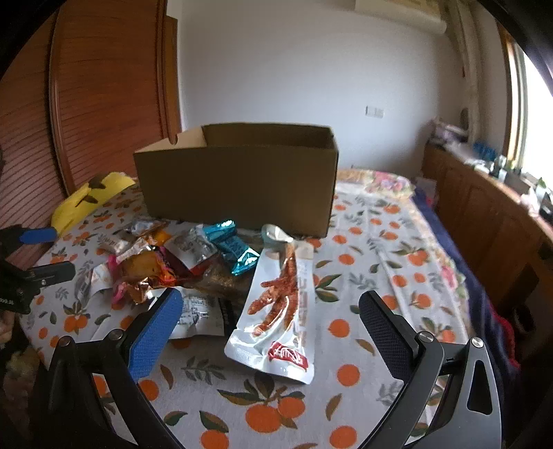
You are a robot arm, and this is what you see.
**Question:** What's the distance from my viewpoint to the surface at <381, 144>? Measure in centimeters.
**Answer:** 173.0

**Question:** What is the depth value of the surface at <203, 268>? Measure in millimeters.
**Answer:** 225

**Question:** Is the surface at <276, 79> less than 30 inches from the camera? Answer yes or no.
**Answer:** No.

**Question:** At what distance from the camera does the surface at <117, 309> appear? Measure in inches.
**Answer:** 7.1

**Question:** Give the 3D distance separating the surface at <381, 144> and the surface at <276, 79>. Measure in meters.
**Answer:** 1.161

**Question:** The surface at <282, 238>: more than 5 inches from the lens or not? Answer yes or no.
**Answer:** Yes.

